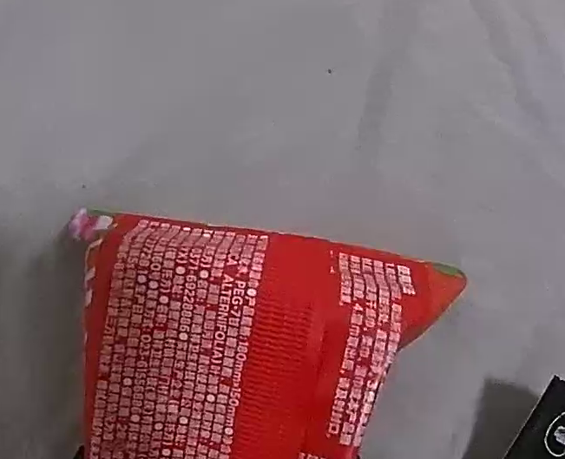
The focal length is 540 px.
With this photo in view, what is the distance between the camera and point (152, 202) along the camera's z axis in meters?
0.11

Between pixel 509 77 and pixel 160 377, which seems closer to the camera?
pixel 160 377

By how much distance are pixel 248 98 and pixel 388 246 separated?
0.143ft

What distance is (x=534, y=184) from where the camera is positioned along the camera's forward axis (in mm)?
119

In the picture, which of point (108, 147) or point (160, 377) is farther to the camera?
point (108, 147)

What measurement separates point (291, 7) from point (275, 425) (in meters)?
0.09

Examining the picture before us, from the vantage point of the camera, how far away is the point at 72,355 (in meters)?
0.10

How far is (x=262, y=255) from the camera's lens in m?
0.09

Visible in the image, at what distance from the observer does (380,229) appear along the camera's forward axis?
11.4 cm

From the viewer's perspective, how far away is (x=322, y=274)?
0.293 feet

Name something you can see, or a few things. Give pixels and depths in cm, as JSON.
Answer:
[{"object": "white wrinkled cloth", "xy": [35, 32], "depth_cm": 10.9}]

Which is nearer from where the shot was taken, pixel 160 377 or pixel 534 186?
pixel 160 377

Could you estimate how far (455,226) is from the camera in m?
0.12

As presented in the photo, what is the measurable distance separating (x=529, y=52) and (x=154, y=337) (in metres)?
0.11

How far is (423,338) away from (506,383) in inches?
0.95

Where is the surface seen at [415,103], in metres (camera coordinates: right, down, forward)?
(0.030, -0.029, 0.117)

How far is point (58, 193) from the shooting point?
106 mm

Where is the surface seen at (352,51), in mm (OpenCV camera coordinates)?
(17, -41, 117)
